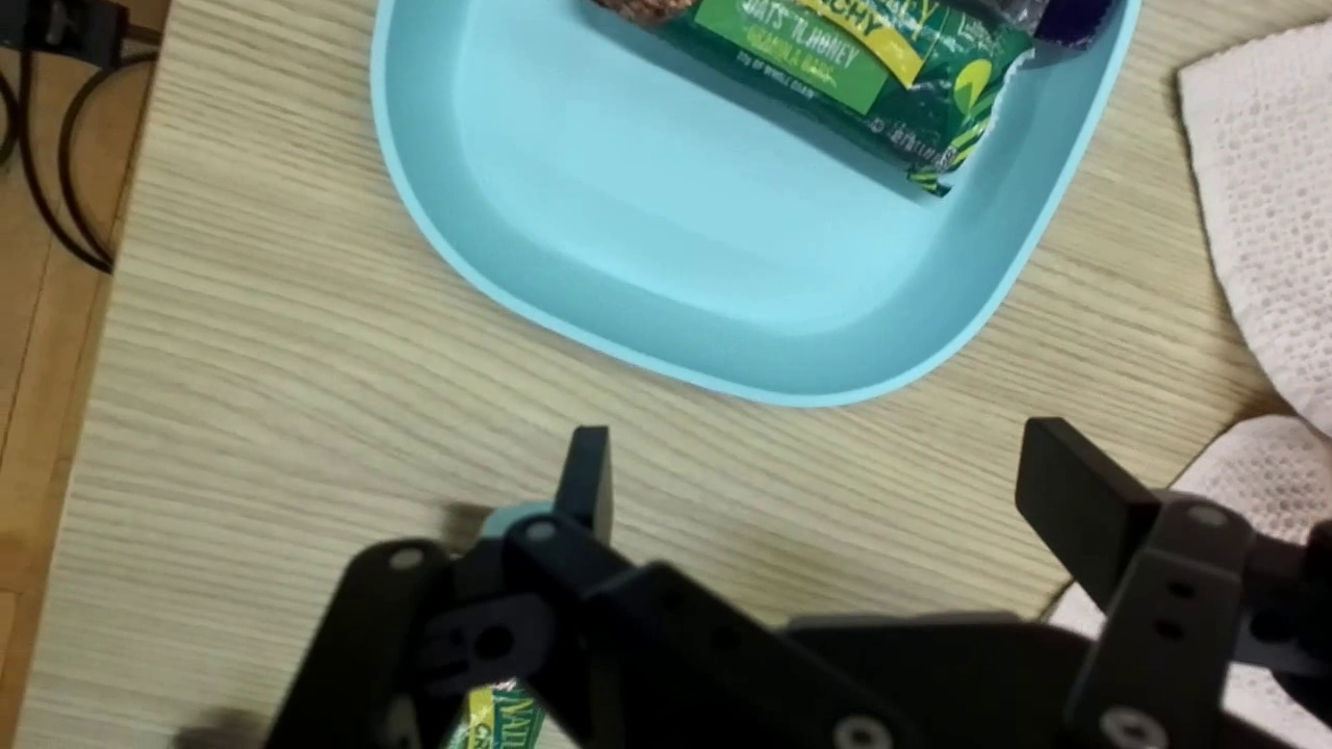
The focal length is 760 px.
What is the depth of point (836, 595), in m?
0.272
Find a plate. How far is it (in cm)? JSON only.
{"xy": [708, 218], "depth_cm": 23.5}
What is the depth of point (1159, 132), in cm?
24.3
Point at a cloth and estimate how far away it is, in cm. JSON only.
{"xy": [1264, 198], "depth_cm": 25.0}
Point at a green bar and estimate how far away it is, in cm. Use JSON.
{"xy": [807, 56], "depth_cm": 19.8}
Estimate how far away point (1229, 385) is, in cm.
26.7
